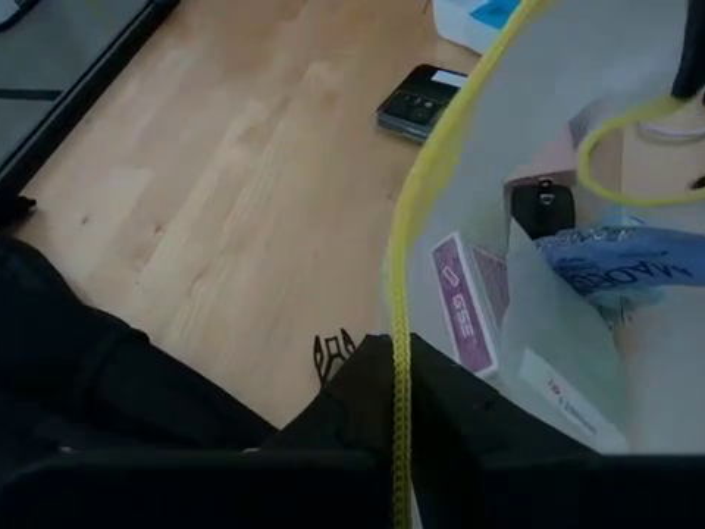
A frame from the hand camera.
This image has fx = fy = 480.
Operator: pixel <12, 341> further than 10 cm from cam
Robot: Yes
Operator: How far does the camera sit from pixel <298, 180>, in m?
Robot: 0.362 m
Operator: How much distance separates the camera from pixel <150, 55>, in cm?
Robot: 51.0 cm
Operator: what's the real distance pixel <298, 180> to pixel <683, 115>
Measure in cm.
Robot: 27.5 cm
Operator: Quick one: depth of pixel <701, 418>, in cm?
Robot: 21.2 cm
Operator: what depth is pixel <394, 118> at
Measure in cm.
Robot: 36.5 cm
